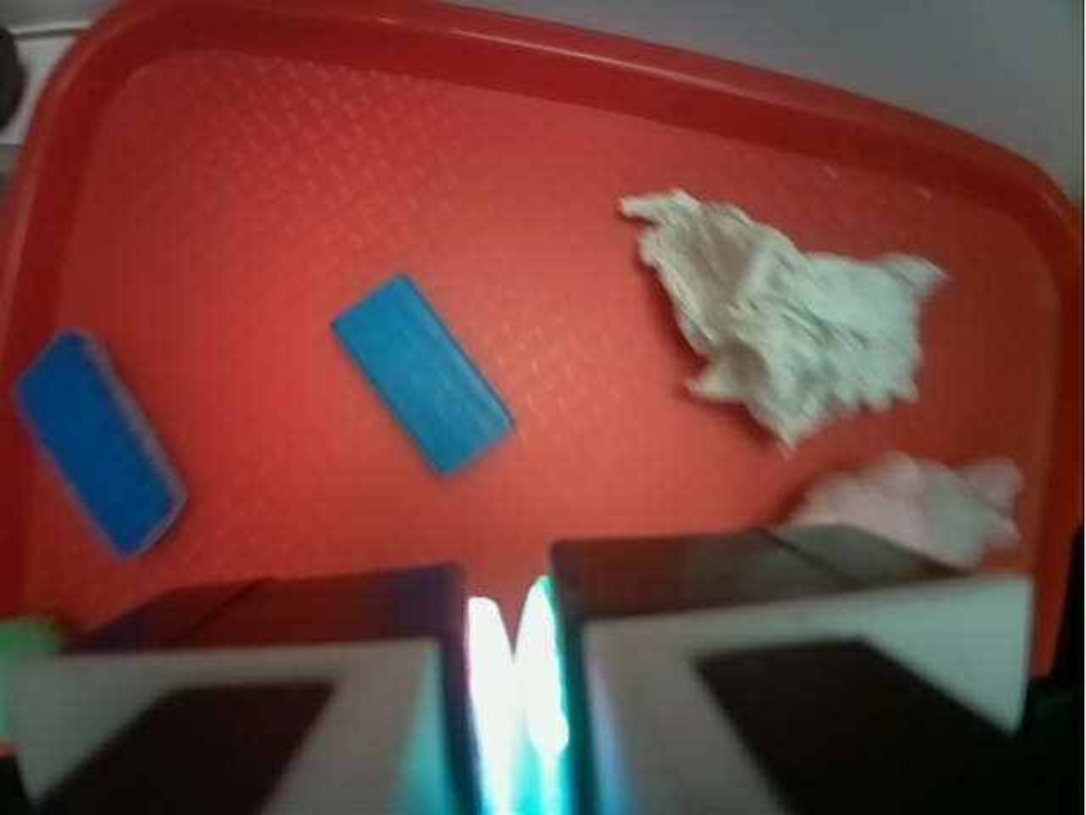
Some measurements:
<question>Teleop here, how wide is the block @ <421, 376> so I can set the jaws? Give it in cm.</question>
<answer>2.9 centimetres</answer>
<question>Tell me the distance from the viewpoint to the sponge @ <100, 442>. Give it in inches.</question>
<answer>6.5 inches</answer>
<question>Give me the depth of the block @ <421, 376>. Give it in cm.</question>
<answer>17.6 centimetres</answer>
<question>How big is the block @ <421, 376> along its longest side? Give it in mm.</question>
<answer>61 millimetres</answer>
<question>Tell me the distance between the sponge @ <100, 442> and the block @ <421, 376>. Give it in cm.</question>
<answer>10.2 centimetres</answer>
